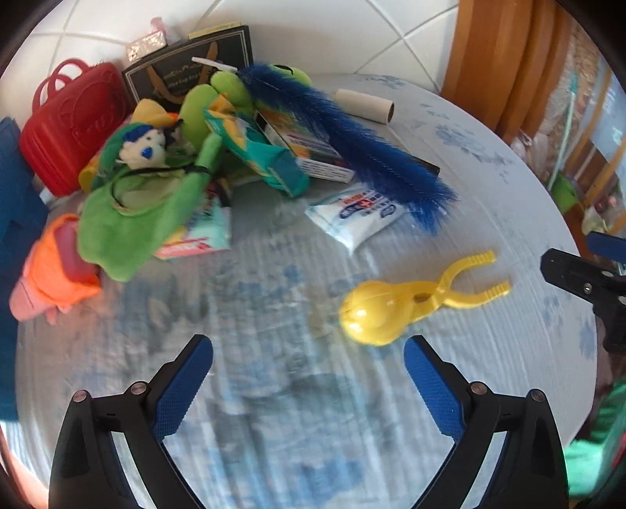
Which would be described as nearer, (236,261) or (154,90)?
(236,261)

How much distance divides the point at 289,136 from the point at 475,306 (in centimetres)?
26.4

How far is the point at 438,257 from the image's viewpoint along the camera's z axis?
223 millimetres

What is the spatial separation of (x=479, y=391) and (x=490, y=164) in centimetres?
42.1

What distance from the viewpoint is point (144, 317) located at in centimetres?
20.4

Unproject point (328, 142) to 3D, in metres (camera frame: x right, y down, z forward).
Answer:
(0.022, -0.139, 0.242)

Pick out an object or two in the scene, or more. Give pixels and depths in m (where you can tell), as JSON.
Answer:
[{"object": "black gift bag", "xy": [188, 74]}, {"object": "yellow snowball clamp", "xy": [411, 304], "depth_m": 0.175}, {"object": "white wipes packet", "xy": [356, 212], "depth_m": 0.224}, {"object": "blue container", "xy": [12, 204]}, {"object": "red plastic case", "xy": [74, 121]}]

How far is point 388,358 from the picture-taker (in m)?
0.182

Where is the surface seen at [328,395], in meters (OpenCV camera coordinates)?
(0.016, 0.101, 0.171)

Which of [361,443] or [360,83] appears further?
[360,83]

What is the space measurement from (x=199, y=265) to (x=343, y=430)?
20.3cm

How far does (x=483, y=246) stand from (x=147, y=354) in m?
0.381

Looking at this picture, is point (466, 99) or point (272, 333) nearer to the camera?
point (272, 333)

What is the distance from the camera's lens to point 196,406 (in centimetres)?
16.6

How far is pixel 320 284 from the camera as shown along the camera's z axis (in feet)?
0.706

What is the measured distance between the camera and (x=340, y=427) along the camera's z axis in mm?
158

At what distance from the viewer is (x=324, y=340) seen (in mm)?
192

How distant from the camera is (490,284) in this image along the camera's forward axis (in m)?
0.206
